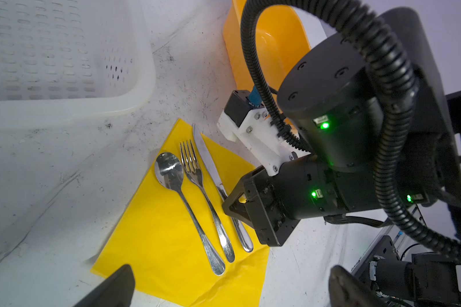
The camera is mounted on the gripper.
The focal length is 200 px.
Q: Suppose a toss meant for the spoon @ 168,167 hit the silver knife @ 245,239 instead. Did it go wide to the right or left of the target, as seen by the camera?
Options: left | right
A: right
Q: Nudge the spoon @ 168,167 a little leftward in the picture: are the silver knife @ 245,239 and the spoon @ 168,167 then closer together or further apart?
Options: further apart | closer together
A: further apart
Q: If you were moving the white perforated basket @ 57,55 instead, would you move it left or right, as the camera sees it, to put it dead centre?
Options: left | right
A: right
